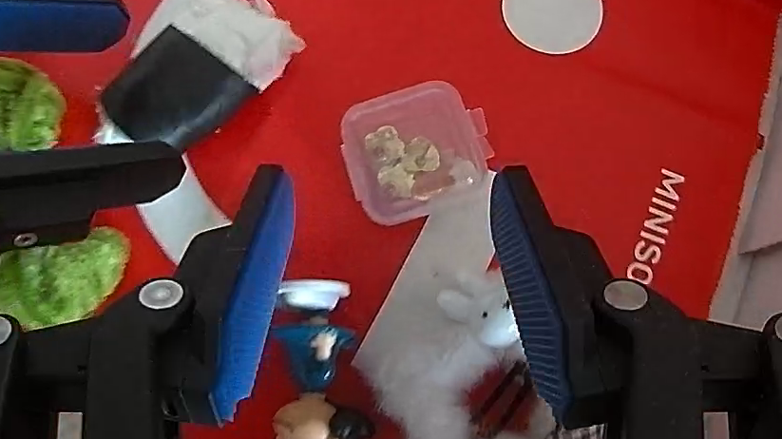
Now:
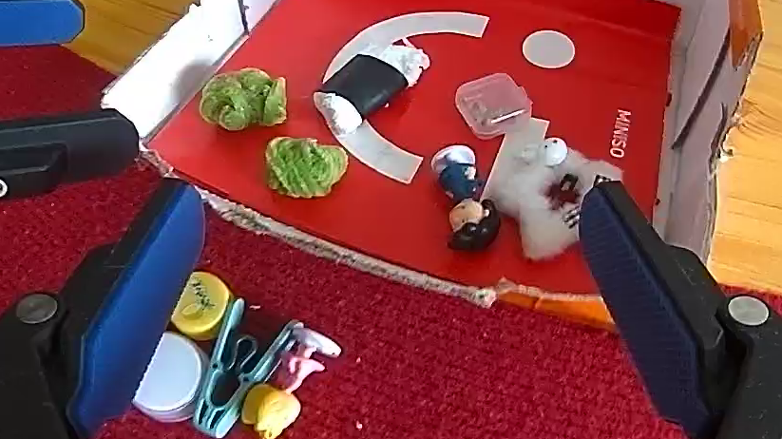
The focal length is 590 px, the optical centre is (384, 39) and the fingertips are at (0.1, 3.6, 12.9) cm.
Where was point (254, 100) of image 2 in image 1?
out of view
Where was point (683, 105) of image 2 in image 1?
out of view
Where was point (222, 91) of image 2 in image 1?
out of view
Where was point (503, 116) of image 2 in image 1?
[430, 174]
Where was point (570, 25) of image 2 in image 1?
out of view
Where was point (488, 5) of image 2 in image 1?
out of view
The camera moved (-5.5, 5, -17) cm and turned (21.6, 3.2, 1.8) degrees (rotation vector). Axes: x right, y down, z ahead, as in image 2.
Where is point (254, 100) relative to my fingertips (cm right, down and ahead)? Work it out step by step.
Same point in image 1: out of view, so can't triangulate
Depth by eye ≈ 29.7 cm
Right of the camera ≈ -6.7 cm
Down from the camera ≈ 3.1 cm
Offset = (right, down, depth) − fingertips = (-6.7, 3.1, 29.7) − (0.1, 3.6, 12.9) = (-6.8, -0.5, 16.8) cm
Between the fingers? no
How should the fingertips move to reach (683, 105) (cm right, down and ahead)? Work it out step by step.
Same point in image 1: out of view, so can't triangulate
Depth by eye ≈ 29.3 cm
Right of the camera ≈ 16.4 cm
Down from the camera ≈ 3.6 cm
Offset = (right, down, depth) − fingertips = (16.4, 3.6, 29.3) − (0.1, 3.6, 12.9) = (16.3, 0.0, 16.4) cm
Between the fingers? no
